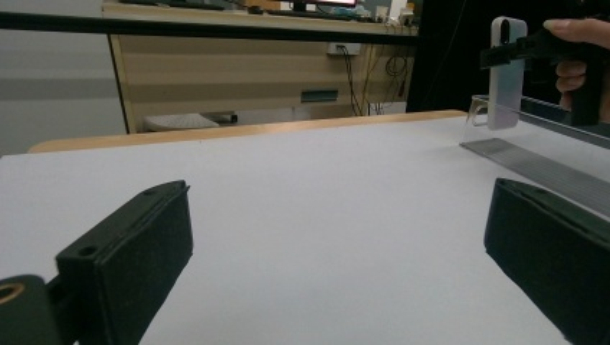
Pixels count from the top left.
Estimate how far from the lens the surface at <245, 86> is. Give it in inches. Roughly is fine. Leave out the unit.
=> 58
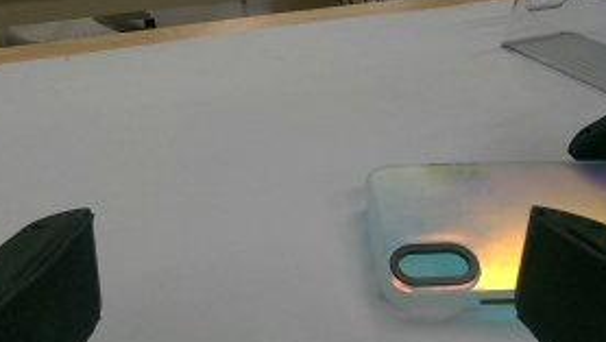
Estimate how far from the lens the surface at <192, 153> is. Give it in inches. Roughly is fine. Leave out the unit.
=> 11
